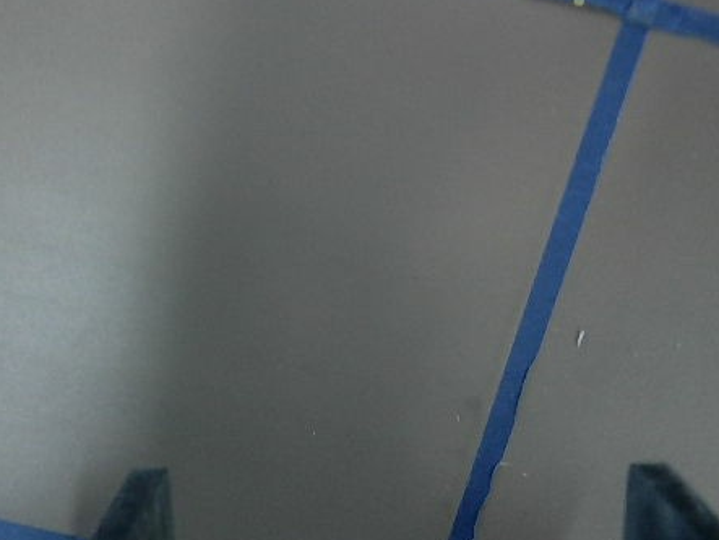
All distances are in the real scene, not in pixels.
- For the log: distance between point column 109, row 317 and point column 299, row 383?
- about 0.071 m
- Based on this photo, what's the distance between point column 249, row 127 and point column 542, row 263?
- about 0.112 m
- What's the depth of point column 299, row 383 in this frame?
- about 0.272 m
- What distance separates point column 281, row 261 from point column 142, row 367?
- about 0.063 m
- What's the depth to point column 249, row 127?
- about 0.257 m
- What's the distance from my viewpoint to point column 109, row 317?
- about 0.265 m
